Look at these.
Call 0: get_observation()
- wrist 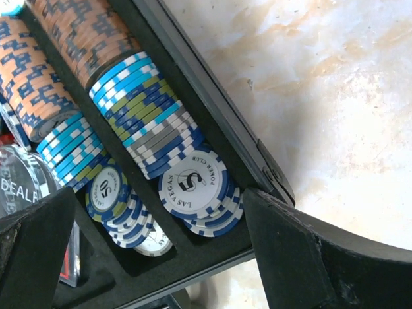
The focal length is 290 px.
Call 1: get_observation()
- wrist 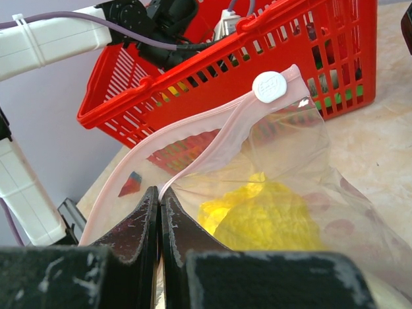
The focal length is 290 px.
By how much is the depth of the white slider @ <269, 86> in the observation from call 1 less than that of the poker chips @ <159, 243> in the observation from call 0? 3.6 cm
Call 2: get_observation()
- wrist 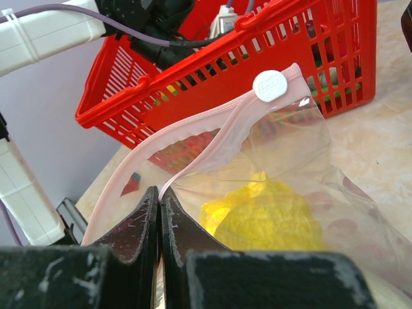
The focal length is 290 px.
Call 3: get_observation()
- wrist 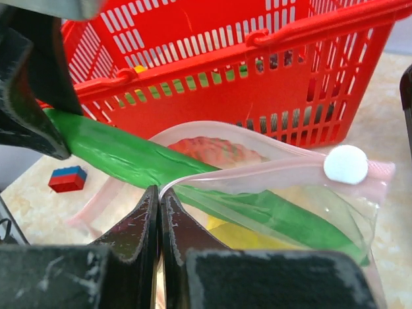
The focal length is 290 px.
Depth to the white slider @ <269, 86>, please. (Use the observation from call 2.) 14.2 cm
